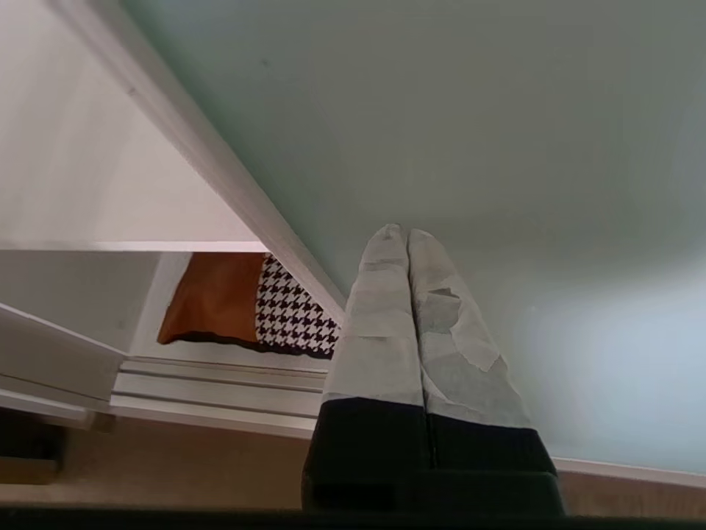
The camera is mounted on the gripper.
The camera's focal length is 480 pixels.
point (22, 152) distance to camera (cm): 50.1
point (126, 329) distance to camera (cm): 92.4
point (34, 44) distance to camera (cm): 59.7
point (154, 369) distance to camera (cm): 91.6
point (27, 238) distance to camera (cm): 43.8
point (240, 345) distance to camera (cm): 81.0
